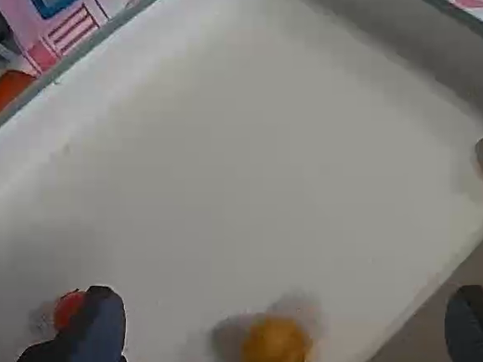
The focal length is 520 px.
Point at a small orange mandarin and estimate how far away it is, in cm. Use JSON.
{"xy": [276, 351], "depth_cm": 15.7}
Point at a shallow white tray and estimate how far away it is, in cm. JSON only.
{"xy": [213, 125], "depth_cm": 22.8}
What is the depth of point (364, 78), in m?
0.223
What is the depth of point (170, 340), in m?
0.180
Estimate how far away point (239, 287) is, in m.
0.186
